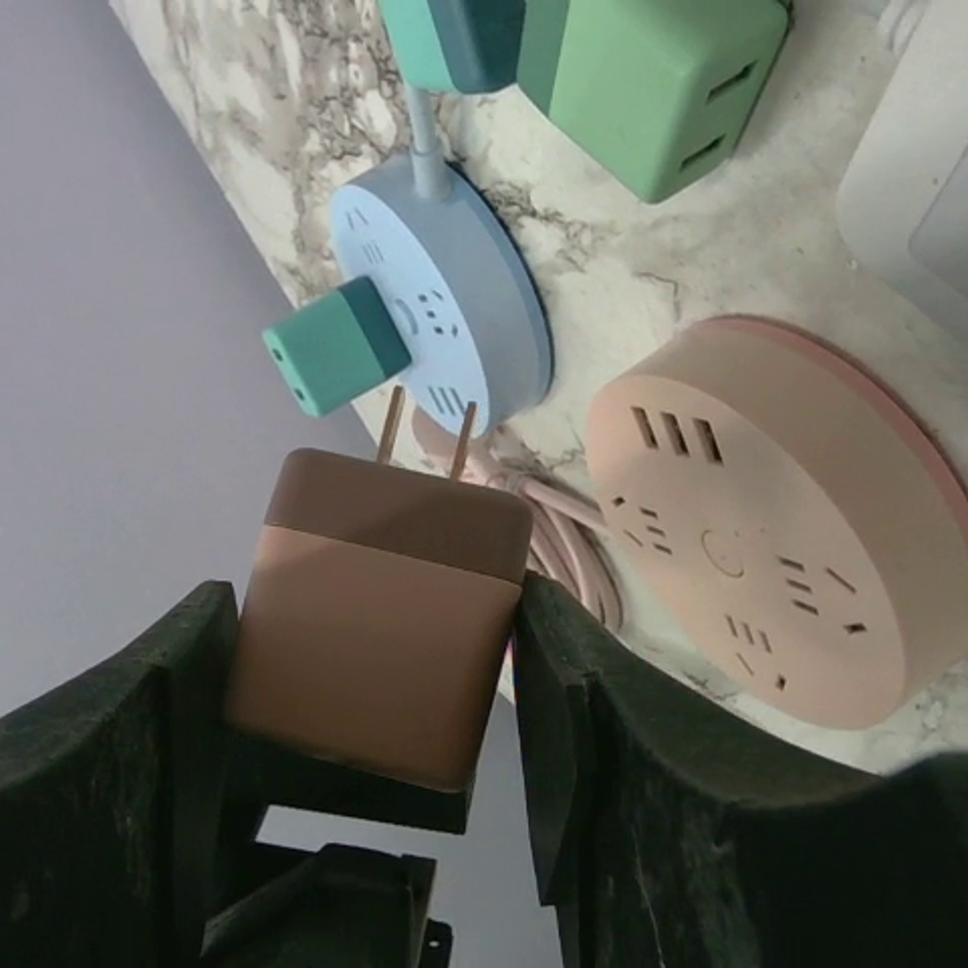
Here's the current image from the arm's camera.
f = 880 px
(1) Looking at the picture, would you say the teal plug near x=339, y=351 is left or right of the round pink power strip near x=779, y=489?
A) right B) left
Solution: B
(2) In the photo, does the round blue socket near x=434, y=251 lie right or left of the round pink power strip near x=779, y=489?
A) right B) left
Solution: B
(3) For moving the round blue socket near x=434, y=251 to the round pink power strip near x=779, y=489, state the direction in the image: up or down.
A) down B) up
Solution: A
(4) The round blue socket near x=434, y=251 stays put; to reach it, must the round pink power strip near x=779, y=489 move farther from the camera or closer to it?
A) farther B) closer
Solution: A
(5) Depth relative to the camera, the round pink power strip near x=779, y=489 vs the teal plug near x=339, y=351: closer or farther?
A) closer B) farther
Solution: A
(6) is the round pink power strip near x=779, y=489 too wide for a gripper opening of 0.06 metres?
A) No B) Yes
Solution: B
